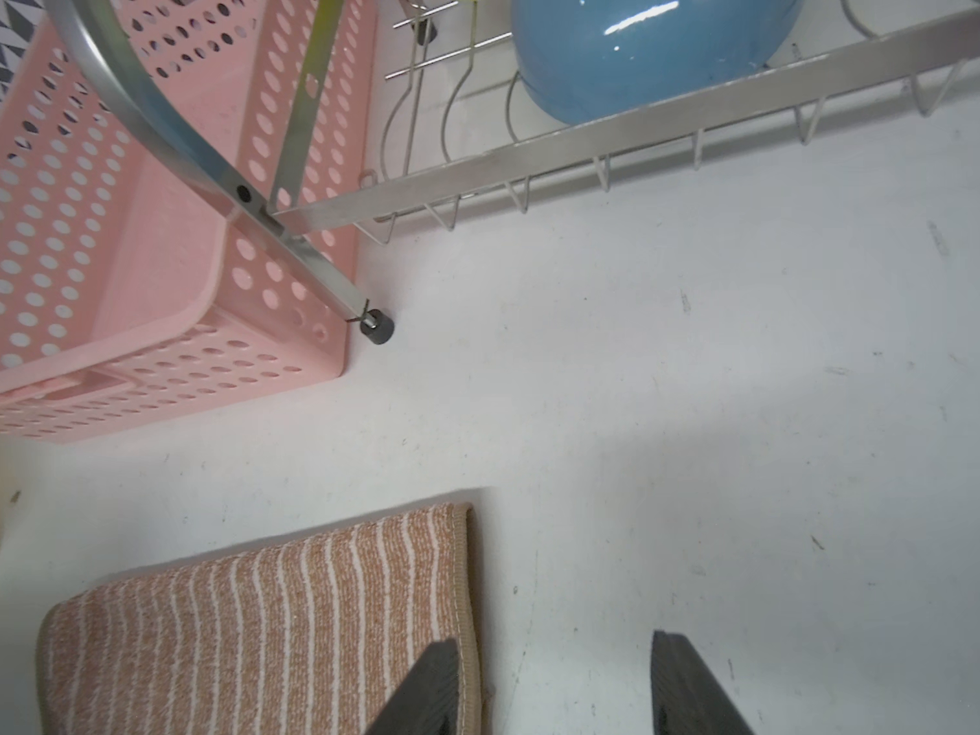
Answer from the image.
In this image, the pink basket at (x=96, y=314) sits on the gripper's left.
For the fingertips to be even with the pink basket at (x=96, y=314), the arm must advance 25.3 cm.
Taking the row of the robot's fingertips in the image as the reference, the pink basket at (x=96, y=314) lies above it.
